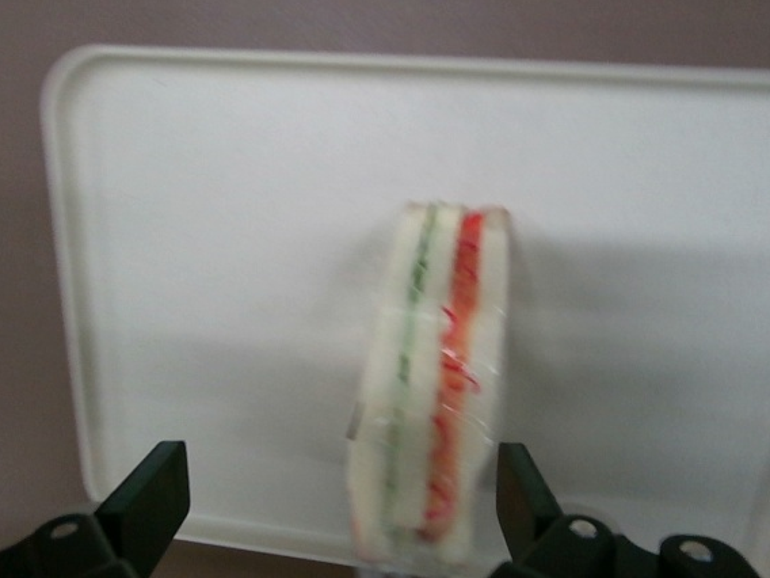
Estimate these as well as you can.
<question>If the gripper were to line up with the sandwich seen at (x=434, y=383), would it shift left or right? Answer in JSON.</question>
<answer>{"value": "right"}</answer>
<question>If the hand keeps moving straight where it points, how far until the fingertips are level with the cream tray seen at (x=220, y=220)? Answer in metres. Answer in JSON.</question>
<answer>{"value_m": 0.110}</answer>
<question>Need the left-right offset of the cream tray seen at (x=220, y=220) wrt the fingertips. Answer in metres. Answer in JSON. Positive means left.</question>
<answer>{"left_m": 0.070}</answer>
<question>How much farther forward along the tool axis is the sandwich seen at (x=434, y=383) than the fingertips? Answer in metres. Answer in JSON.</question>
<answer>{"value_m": 0.025}</answer>
